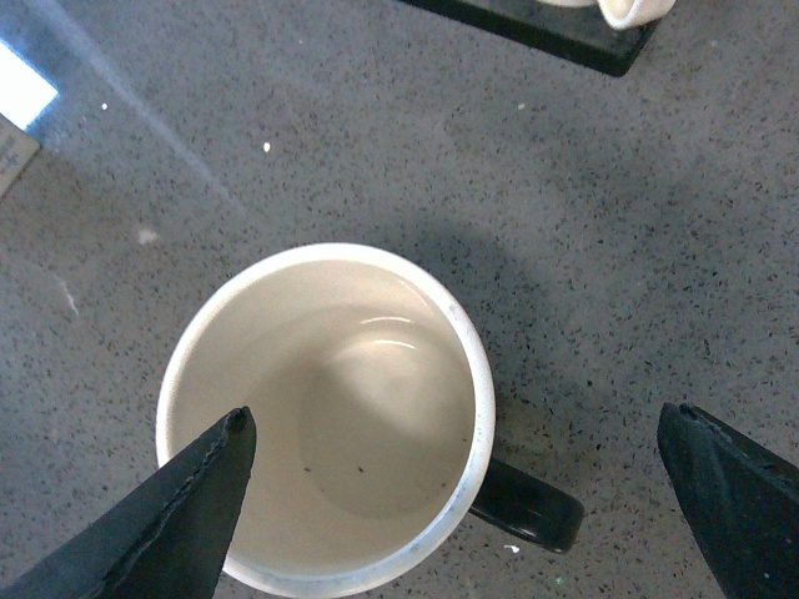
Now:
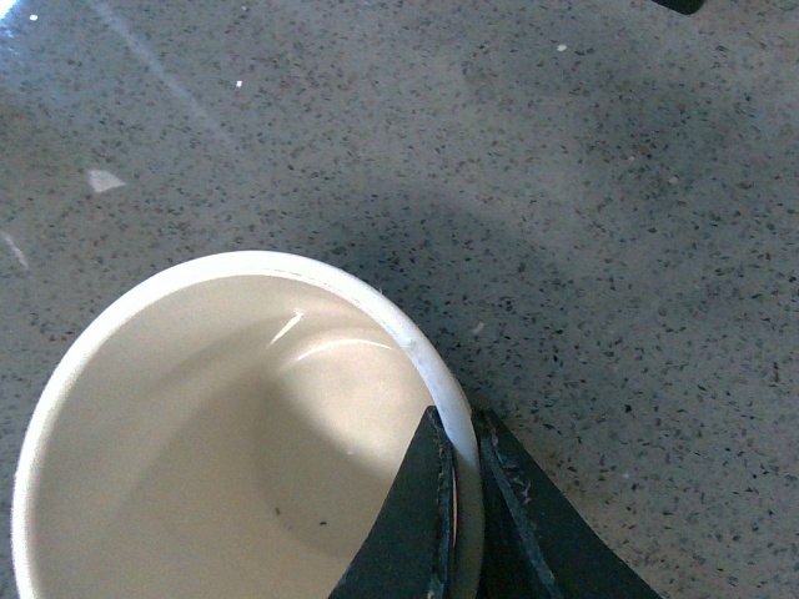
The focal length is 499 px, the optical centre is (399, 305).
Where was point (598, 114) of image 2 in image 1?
[552, 155]
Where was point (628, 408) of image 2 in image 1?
[589, 383]
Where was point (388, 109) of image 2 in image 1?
[386, 160]
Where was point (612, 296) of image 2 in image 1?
[571, 294]
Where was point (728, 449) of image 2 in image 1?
hidden
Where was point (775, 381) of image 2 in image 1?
[707, 354]
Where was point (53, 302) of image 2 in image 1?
[117, 325]
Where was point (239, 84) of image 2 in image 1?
[266, 147]
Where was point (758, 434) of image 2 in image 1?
[696, 398]
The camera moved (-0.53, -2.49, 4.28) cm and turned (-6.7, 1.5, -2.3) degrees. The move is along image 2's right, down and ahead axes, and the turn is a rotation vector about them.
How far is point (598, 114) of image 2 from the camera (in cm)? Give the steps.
Match in image 1: (552, 155)
Lens distortion: small
With the camera's turn undone = (552, 155) rotated by (6.7, -1.5, 2.3) degrees = (551, 97)
Shift in x = 551 - 598 = -47 px
Pixels from centre = 551 - 399 = 152 px
Depth = (focal length * move right - pixels from centre * move ahead) / shift = (499 * (-0.53) - 152 * 4.28) / (-47) = (-264.47 - 650.56) / (-47) = -915.03 / (-47) = 19.5 cm
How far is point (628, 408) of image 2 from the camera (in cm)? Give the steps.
Match in image 1: (589, 383)
Lens distortion: small
With the camera's turn undone = (589, 383) rotated by (6.7, -1.5, 2.3) degrees = (570, 331)
Shift in y = 331 - 408 = -77 px
Pixels from centre = 331 - 305 = 26 px
Depth = (focal length * move down - pixels from centre * move ahead) / shift = (499 * (-2.49) - 26 * 4.28) / (-77) = (-1242.51 - 111.28) / (-77) = -1353.79 / (-77) = 17.6 cm
